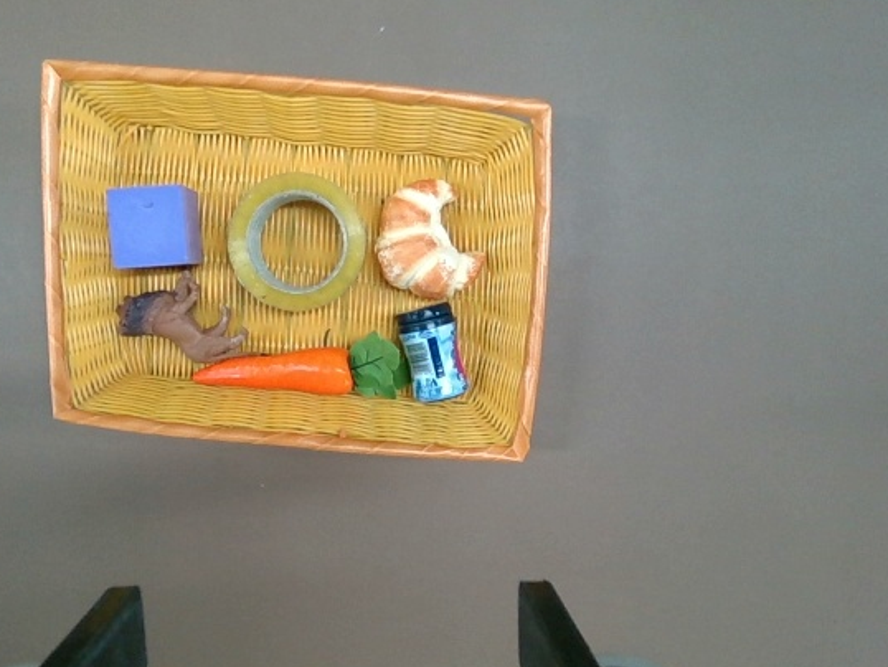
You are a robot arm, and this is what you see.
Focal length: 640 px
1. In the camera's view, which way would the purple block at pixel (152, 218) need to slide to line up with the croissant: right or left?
Right
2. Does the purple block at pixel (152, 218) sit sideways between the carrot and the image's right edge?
No
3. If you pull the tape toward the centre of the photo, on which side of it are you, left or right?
Right
